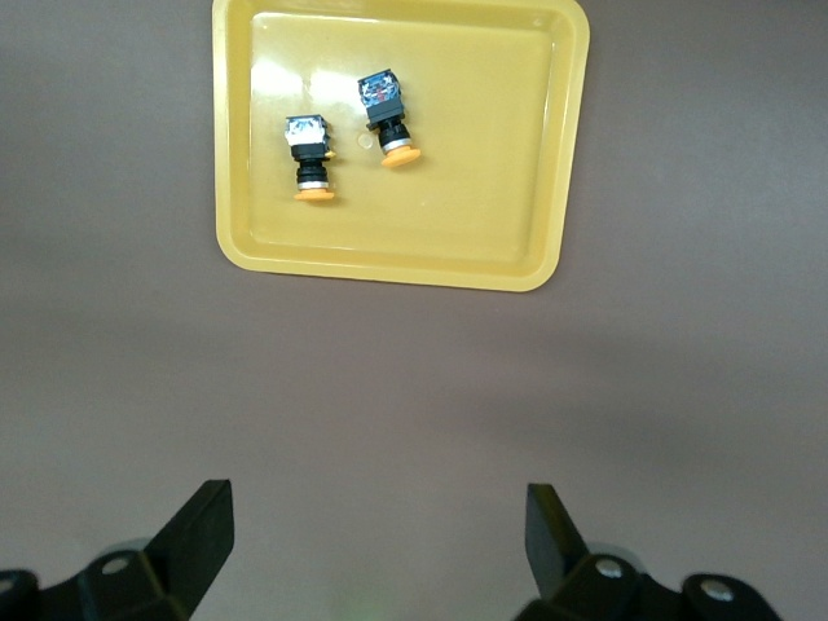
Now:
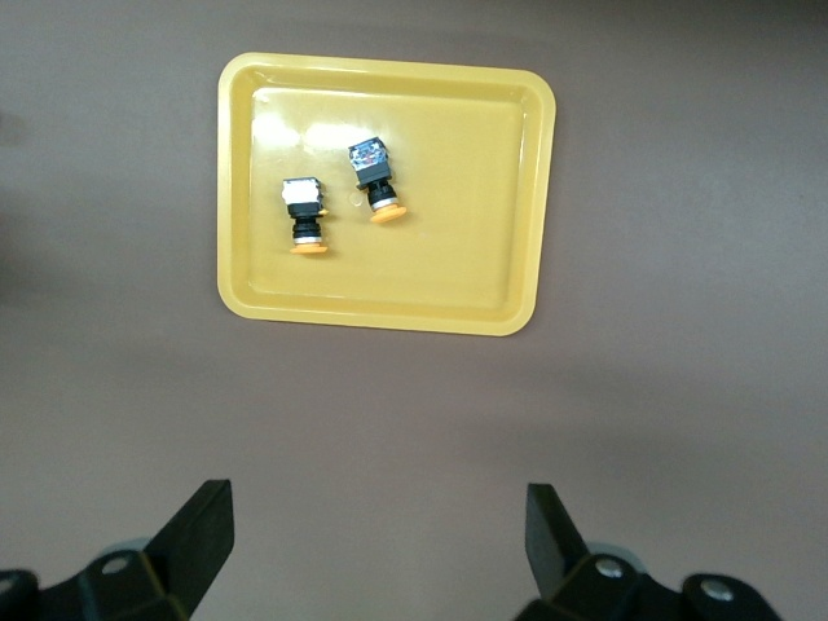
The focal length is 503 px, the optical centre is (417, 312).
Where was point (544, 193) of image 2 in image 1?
[573, 134]
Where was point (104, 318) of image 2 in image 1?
[97, 270]
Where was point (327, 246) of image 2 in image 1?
[335, 192]
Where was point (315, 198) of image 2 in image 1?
[320, 139]
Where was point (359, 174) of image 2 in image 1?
[369, 111]
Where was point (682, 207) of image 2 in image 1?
[724, 152]
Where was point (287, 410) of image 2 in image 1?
[292, 369]
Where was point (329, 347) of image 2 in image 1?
[336, 302]
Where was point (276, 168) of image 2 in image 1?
[278, 106]
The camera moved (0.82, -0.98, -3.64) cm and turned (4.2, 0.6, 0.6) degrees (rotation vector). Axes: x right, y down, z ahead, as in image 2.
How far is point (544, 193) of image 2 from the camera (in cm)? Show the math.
In image 1: (573, 134)
Lens distortion: small
Without the rotation = (573, 134) rotated by (-4.2, -0.6, -0.6) degrees = (562, 173)
Shift in y = 173 − 193 = -20 px
Pixels from centre = 173 − 312 = -139 px
Depth = (focal length × move down − pixels from centre × move ahead) / shift = (503 × (-0.98) − (-139) × (-3.64)) / (-20) = (-492.94 − 505.96) / (-20) = -998.9 / (-20) = 49.9 cm
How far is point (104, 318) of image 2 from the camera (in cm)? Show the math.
In image 1: (97, 270)
Lens distortion: small
Without the rotation = (97, 270) rotated by (-4.2, -0.6, -0.6) degrees = (90, 310)
Shift in x = 90 − 104 = -14 px
Pixels from centre = 90 − 417 = -327 px
Depth = (focal length × move right − pixels from centre × move ahead) / shift = (503 × 0.82 − (-327) × (-3.64)) / (-14) = (412.46 − 1190.28) / (-14) = -777.82 / (-14) = 55.6 cm
